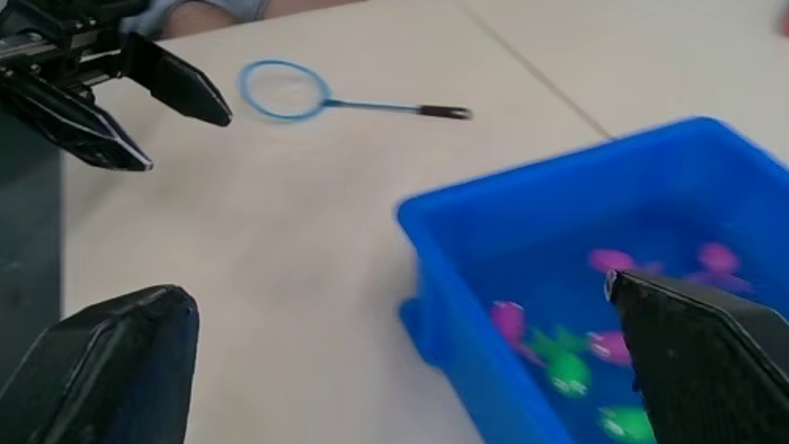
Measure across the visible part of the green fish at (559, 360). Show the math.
True size ≈ 3.4 cm
Edges: (556, 328), (563, 394)
Size in pixels = √((563 - 556)² + (394 - 328)²) = 66 px
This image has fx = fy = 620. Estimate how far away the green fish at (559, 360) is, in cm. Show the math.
Distance = focal length × true size / size in pixels = 620 × 3.4 / 66 = 31.9 cm
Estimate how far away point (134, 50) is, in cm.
33.7
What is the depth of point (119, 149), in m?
0.28
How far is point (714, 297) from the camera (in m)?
0.08
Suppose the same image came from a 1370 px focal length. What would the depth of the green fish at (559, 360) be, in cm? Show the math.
Distance = focal length × true size / size in pixels = 1370 × 3.4 / 66 = 70.6 cm
